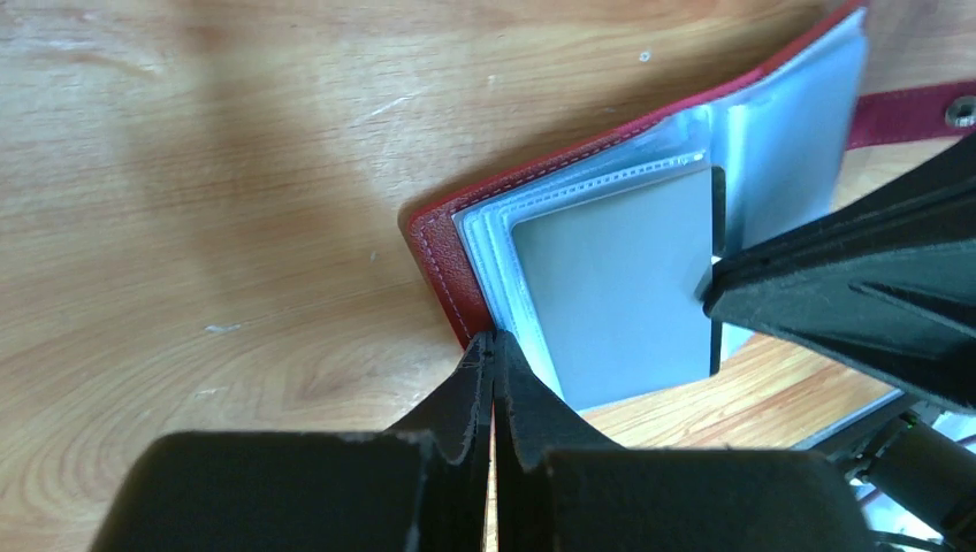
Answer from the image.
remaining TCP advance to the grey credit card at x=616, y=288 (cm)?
0.7 centimeters
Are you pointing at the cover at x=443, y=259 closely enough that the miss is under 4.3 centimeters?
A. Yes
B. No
A.
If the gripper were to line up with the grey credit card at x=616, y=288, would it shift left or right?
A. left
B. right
B.
